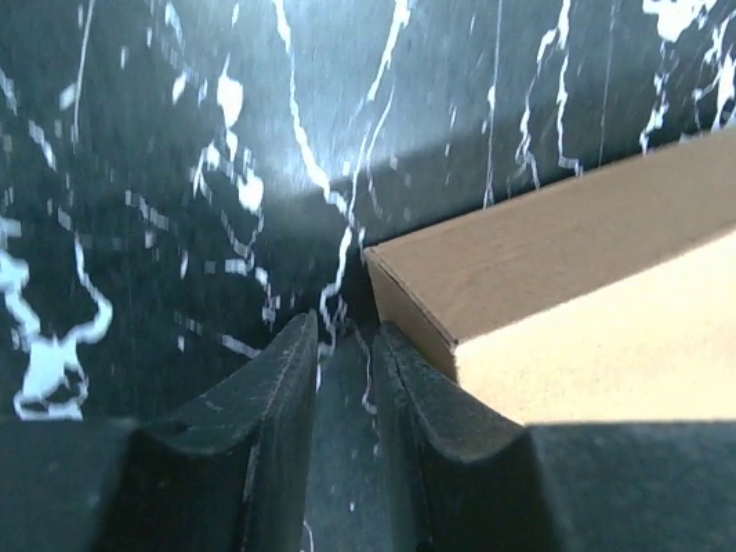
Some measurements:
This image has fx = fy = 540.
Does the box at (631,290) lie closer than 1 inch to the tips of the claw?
no
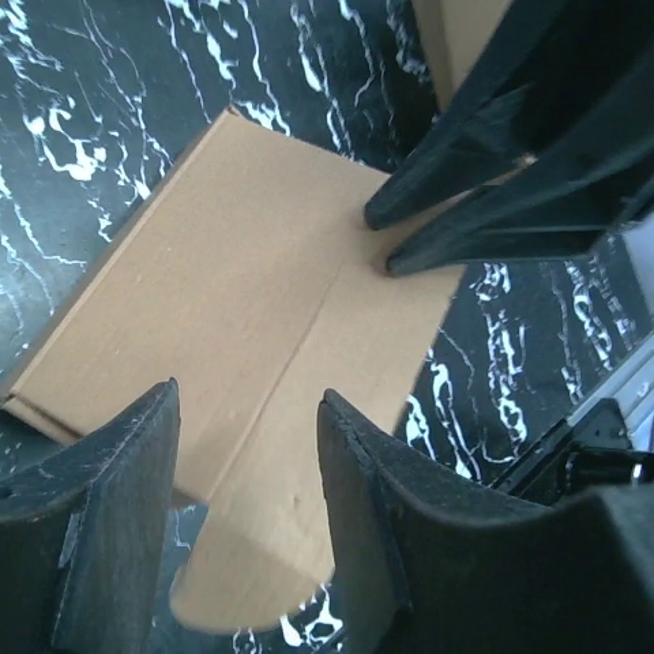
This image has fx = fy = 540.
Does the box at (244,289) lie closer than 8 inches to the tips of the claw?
yes
